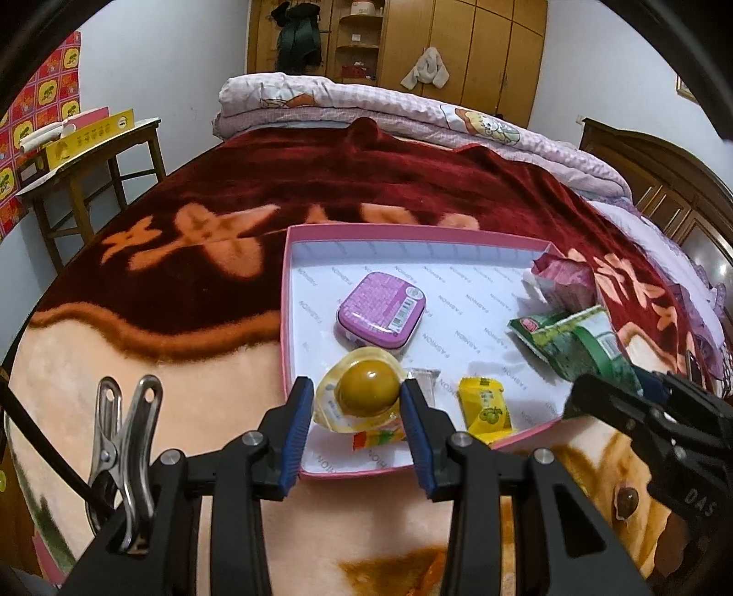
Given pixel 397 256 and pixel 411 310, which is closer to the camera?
pixel 411 310

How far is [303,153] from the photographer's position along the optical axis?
479 mm

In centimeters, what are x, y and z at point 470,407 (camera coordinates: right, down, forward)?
(6.6, 5.4, 14.6)

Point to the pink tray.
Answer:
[294,244]

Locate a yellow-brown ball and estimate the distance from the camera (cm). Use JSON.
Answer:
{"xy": [363, 395], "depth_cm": 11.2}

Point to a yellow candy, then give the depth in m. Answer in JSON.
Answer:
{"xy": [486, 411], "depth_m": 0.135}

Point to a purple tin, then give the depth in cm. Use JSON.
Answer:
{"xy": [381, 310], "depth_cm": 17.3}

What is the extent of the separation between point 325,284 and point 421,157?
0.52 m

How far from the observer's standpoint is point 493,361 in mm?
179

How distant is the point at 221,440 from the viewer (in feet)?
0.42

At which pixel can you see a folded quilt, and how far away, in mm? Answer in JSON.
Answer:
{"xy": [413, 111], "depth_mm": 746}

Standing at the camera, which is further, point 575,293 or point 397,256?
point 397,256

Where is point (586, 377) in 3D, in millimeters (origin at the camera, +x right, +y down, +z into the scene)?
(109, 30, 96)

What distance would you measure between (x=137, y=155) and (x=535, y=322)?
1831 millimetres

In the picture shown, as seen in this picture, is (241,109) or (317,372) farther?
(241,109)

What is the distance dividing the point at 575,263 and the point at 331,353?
7.38 inches

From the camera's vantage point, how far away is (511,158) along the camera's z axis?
2.642 ft

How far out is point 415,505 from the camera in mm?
118

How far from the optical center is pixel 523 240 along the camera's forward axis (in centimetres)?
24.8

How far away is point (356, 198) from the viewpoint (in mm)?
312

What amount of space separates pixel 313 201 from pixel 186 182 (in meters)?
0.26

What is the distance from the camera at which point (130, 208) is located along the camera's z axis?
0.30 meters

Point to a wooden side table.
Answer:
(88, 152)
